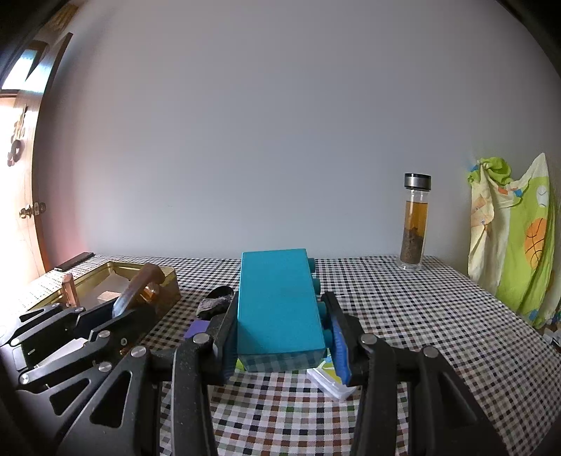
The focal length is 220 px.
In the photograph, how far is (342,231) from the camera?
48.3 cm

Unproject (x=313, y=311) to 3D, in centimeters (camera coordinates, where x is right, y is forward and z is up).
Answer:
(1.4, 9.5, -3.1)

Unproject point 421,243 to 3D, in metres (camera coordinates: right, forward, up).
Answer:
(0.297, 0.393, 0.001)

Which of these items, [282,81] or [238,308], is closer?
[238,308]

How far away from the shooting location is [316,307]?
0.318 feet

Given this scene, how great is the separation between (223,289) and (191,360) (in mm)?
231

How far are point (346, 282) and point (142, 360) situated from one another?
0.36m

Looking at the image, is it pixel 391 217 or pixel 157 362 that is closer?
pixel 157 362

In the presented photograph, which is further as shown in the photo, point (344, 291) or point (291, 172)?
point (291, 172)

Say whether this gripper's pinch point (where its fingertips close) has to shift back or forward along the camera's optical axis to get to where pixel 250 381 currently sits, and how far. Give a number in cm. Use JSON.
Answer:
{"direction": "forward", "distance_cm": 4.4}

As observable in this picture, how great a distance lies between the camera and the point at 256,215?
48.4cm

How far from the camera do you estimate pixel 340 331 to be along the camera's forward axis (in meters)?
0.08

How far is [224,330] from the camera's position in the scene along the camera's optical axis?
0.08 meters

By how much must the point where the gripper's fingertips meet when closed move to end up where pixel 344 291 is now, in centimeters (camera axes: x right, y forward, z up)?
(10.3, 21.6, -4.3)

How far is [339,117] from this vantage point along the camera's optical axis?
0.40 m

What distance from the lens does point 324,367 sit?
0.547 feet

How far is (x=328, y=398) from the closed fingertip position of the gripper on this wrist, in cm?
10.7

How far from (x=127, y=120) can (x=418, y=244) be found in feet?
2.60

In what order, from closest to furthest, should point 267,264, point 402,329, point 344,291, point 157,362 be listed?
1. point 157,362
2. point 267,264
3. point 402,329
4. point 344,291

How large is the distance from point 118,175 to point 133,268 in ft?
1.06

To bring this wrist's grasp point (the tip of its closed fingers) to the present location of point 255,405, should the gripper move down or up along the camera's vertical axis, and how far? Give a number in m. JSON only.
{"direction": "down", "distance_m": 0.100}

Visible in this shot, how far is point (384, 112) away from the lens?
39.0cm

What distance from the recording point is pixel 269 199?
0.47 meters

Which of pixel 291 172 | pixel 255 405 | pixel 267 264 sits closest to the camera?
pixel 267 264

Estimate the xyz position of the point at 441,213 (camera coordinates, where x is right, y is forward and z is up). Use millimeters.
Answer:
(415, 450, 80)

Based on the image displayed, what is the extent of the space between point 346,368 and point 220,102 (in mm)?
530

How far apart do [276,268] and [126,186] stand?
1.890 ft
